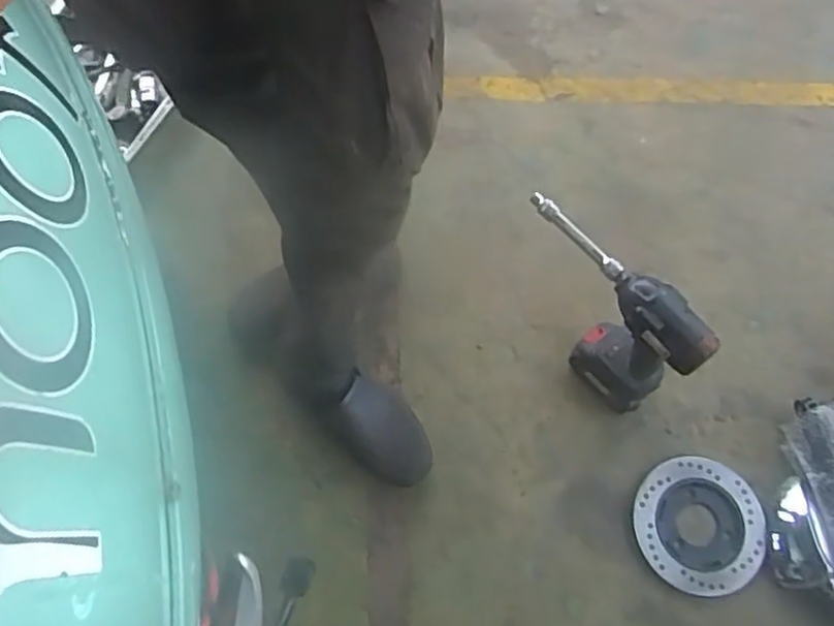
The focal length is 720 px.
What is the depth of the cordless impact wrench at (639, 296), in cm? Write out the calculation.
Opposite edges: (532, 194), (702, 365)
True size parallel to the image plane ≈ 31.2 cm
Apparent size = sqrt((702 - 532)^2 + (365 - 194)^2) = 241 px
Depth = focal length * true size / apparent size = 720 * 31.2 / 241 = 93.2 cm
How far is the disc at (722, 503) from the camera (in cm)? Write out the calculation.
Opposite edges: (700, 456), (700, 597)
True size parallel to the image plane ≈ 18.7 cm
Apparent size = 597 - 456 = 141 px
Depth = focal length * true size / apparent size = 720 * 18.7 / 141 = 95.5 cm
